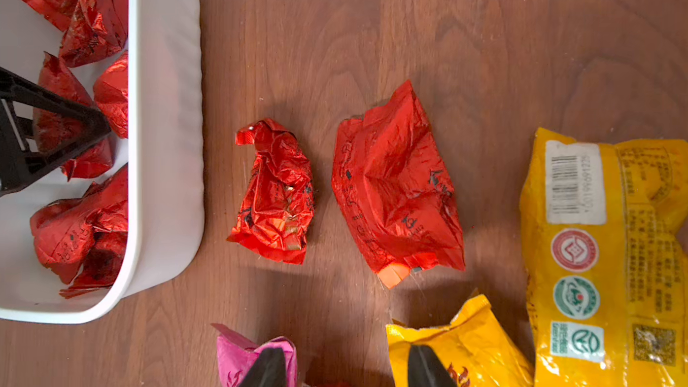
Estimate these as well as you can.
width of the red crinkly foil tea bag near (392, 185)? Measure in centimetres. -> 5.8 centimeters.
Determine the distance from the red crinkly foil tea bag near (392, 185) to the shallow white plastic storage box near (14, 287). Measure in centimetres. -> 25.8 centimeters.
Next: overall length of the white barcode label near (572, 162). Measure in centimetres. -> 3.4 centimeters.
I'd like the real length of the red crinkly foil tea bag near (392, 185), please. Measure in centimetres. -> 8.4 centimeters.
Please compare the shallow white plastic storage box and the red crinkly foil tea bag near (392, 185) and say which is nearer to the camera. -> The red crinkly foil tea bag.
